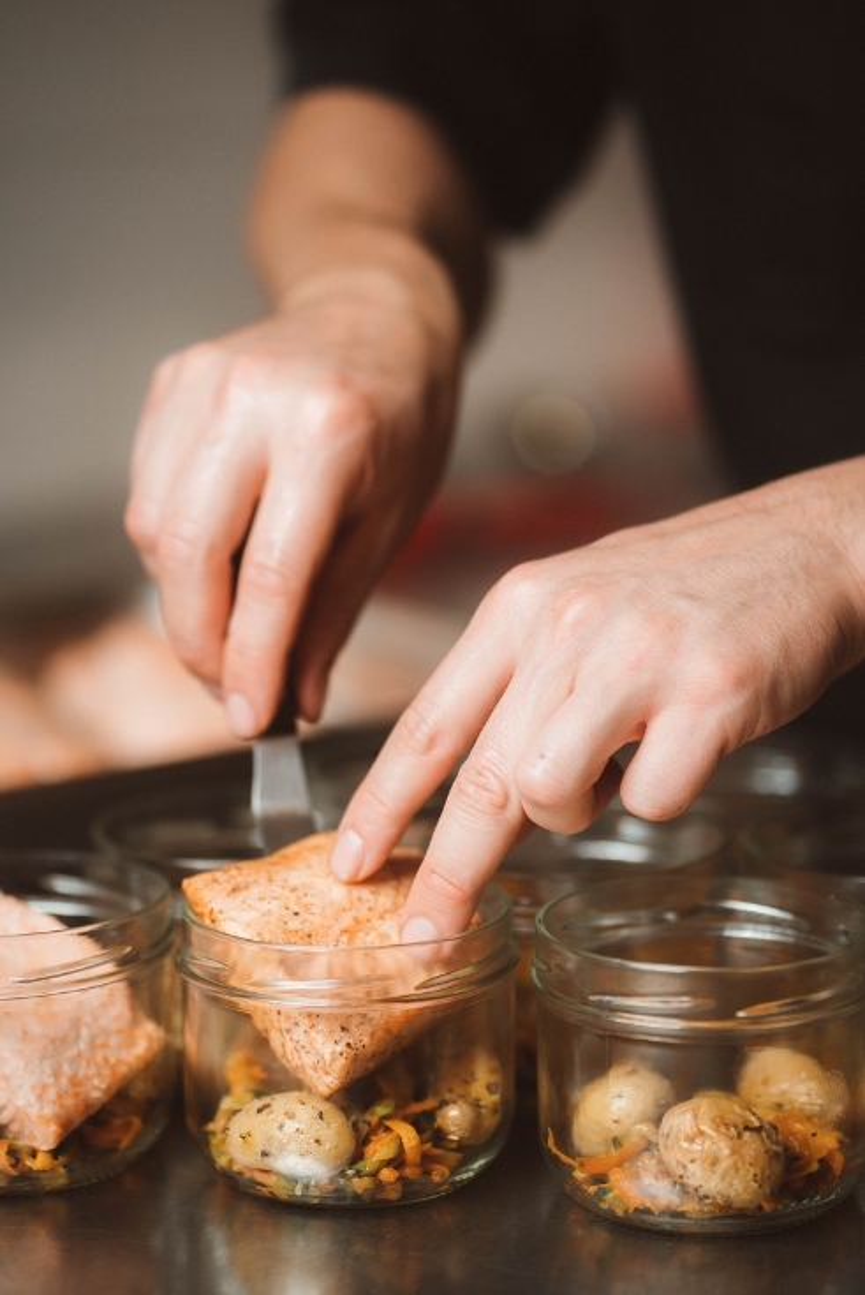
- farther from viewpoint the baby potato at [721, 1151] vs the metal spatula: the metal spatula
- the salmon fillet at [317, 924] measured width: 6.5 centimeters
- the baby potato at [721, 1151] grasp width: 3.4 centimeters
- depth to the salmon fillet at [317, 924]: 59.8 centimeters
- 3D distance between the metal spatula at [280, 783] and the salmon fillet at [317, 924]: 9.3 centimeters
